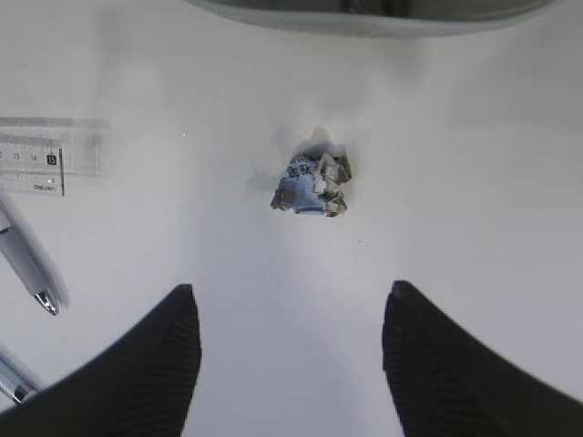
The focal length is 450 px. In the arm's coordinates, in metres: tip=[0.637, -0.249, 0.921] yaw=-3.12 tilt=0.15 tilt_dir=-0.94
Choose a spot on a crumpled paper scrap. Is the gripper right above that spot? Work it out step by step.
Crumpled paper scrap: at (311, 182)
Spot straight below the gripper: (303, 184)
Offset right in the image ~ 0.005 m
Offset up in the image ~ 0.002 m
Image right, in the arm's axes = (cos(yaw), sin(yaw)) = (cos(-3.12), sin(-3.12)) = (-1.000, -0.022)
Image up, in the arm's axes = (-sin(yaw), cos(yaw)) = (0.022, -1.000)
Move = offset right * image right + offset up * image up = 0.005 * (-1.000, -0.022) + 0.002 * (0.022, -1.000) = (-0.005, -0.002) m
New position = tip + move = (0.637, -0.249) + (-0.005, -0.002) = (0.632, -0.251) m
Distance to move = sqrt((-0.005)**2 + (-0.002)**2) = 0.005 m
Lined up (within 0.02 m)? 0.005 < 0.02, so yes
